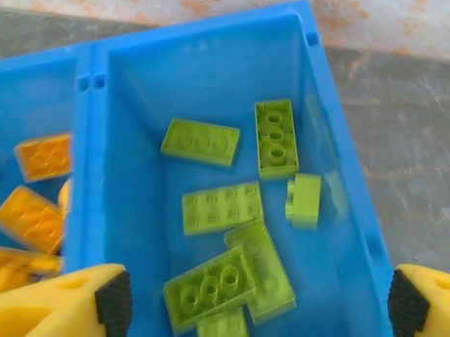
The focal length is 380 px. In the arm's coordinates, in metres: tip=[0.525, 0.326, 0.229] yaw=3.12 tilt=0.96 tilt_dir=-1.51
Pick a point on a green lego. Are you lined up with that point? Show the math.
Green lego: pixel (275, 298)
Going straight down, the gripper lands at: (292, 324)
Offset right in the image ≈ -0.010 m
Offset up in the image ≈ 0.016 m
Image right, in the arm's axes = (cos(yaw), sin(yaw)) = (cos(3.12), sin(3.12)) = (-1.000, 0.022)
Image up, in the arm's axes = (-sin(yaw), cos(yaw)) = (-0.022, -1.000)
Move = offset right * image right + offset up * image up = -0.010 * (-1.000, 0.022) + 0.016 * (-0.022, -1.000) = (0.010, -0.016) m
Goal = tip + move = (0.525, 0.326) + (0.010, -0.016) = (0.535, 0.310) m
Distance to move = sqrt(0.010^2 + (-0.016)^2) = 0.019 m
Lined up (within 0.02 m)? 0.019 < 0.02, so yes
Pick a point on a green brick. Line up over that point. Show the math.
Green brick: pixel (221, 209)
Going straight down, the gripper lands at: (292, 324)
Offset right in the image ≈ -0.053 m
Offset up in the image ≈ 0.082 m
Image right, in the arm's axes = (cos(yaw), sin(yaw)) = (cos(3.12), sin(3.12)) = (-1.000, 0.022)
Image up, in the arm's axes = (-sin(yaw), cos(yaw)) = (-0.022, -1.000)
Move = offset right * image right + offset up * image up = -0.053 * (-1.000, 0.022) + 0.082 * (-0.022, -1.000) = (0.051, -0.083) m
Goal = tip + move = (0.525, 0.326) + (0.051, -0.083) = (0.576, 0.243) m
Distance to move = sqrt(0.051^2 + (-0.083)^2) = 0.097 m
Lined up to begin with (within 0.02 m)? 0.097 >= 0.02, so no
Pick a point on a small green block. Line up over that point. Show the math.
Small green block: pixel (210, 144)
Going straight down, the gripper lands at: (292, 324)
Offset right in the image ≈ -0.065 m
Offset up in the image ≈ 0.140 m
Image right, in the arm's axes = (cos(yaw), sin(yaw)) = (cos(3.12), sin(3.12)) = (-1.000, 0.022)
Image up, in the arm's axes = (-sin(yaw), cos(yaw)) = (-0.022, -1.000)
Move = offset right * image right + offset up * image up = -0.065 * (-1.000, 0.022) + 0.140 * (-0.022, -1.000) = (0.062, -0.141) m
Goal = tip + move = (0.525, 0.326) + (0.062, -0.141) = (0.587, 0.185) m
Distance to move = sqrt(0.062^2 + (-0.141)^2) = 0.154 m
Lined up to begin with (within 0.02 m)? 0.154 >= 0.02, so no
